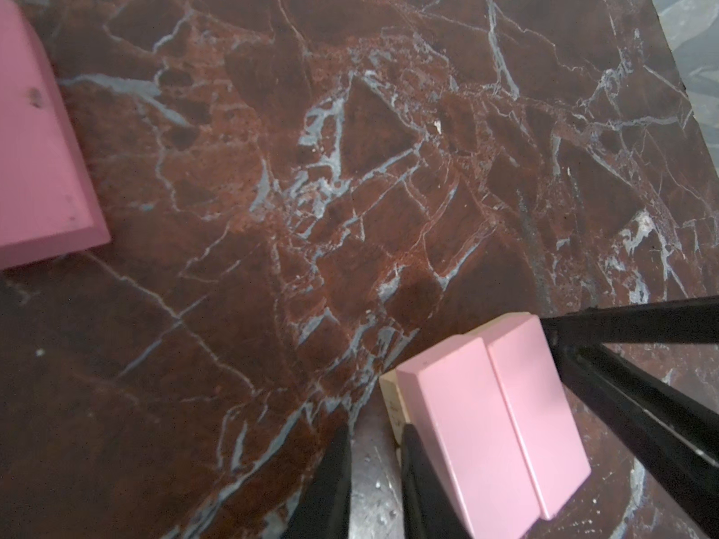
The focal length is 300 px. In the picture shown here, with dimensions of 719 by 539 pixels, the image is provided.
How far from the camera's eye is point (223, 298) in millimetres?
103

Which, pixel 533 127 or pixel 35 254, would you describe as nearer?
pixel 35 254

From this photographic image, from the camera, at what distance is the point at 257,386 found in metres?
0.102

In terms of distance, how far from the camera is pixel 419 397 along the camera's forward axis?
0.310 ft

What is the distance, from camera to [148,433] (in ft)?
0.295

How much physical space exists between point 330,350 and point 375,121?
9.6 cm

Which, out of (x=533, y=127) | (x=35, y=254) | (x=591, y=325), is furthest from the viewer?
(x=533, y=127)

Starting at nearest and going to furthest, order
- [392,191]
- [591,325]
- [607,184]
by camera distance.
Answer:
[591,325]
[392,191]
[607,184]

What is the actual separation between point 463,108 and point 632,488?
0.716 feet

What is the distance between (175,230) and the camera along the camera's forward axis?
10.1 cm

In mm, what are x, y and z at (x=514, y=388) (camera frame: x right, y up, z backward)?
(55, -39, -103)

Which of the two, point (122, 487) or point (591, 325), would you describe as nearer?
point (122, 487)

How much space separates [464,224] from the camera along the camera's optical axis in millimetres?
147

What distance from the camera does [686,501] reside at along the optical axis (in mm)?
78

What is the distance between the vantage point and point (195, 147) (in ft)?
0.352

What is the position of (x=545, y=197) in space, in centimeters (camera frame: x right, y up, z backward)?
(11.2, 4.0, -17.5)

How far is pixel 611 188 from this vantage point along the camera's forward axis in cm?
20.4

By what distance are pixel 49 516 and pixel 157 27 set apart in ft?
0.460

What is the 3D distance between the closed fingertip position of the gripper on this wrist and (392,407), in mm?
19

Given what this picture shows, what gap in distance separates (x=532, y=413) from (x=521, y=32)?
0.220 m

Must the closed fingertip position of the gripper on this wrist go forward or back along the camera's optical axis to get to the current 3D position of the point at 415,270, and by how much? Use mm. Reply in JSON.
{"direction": "forward", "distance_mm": 38}

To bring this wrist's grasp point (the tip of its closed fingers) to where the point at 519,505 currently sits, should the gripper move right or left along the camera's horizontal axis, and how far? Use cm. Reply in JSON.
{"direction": "right", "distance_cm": 4.8}

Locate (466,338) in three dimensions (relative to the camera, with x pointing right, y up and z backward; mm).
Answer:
(38, -23, -105)

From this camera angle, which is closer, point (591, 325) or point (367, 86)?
point (591, 325)

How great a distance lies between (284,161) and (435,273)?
0.254 ft

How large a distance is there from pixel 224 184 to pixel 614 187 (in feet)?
0.829

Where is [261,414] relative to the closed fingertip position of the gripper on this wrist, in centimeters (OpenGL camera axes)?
(-3.6, 0.6, -0.7)
